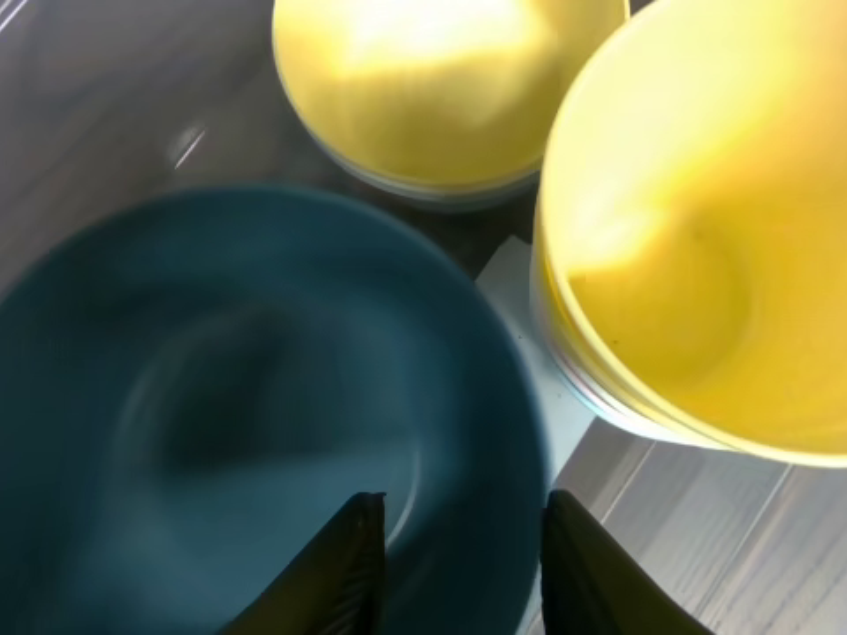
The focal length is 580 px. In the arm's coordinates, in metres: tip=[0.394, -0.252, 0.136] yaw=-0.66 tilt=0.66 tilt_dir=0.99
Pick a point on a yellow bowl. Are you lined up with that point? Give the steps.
Yellow bowl: pixel (772, 228)
Going straight down, the gripper lands at: (467, 471)
Gap right in the image ≈ 0.080 m
Gap up in the image ≈ 0.066 m
Image right, in the arm's axes = (cos(yaw), sin(yaw)) = (cos(-0.66), sin(-0.66)) = (0.790, -0.613)
Image up, in the arm's axes = (-sin(yaw), cos(yaw)) = (0.613, 0.790)
Move = gap right · image right + gap up · image up = 0.080 · (0.790, -0.613) + 0.066 · (0.613, 0.790) = (0.104, 0.003) m
New position = tip + move = (0.394, -0.252) + (0.104, 0.003) = (0.498, -0.249) m
Length of the move = √(0.104² + 0.003²) = 0.104 m
Lined up (within 0.02 m)? 0.104 ≥ 0.02, so no
